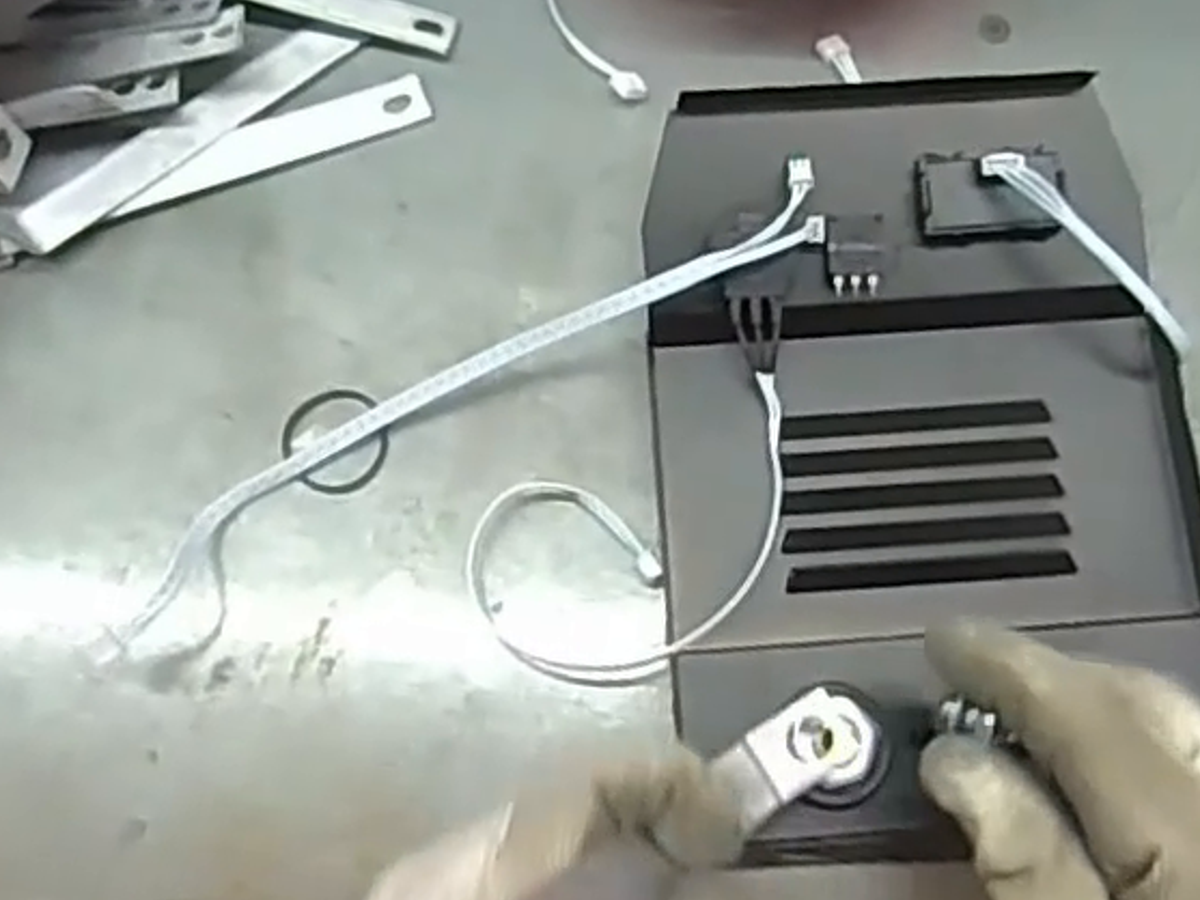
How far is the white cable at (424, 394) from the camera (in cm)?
37.7
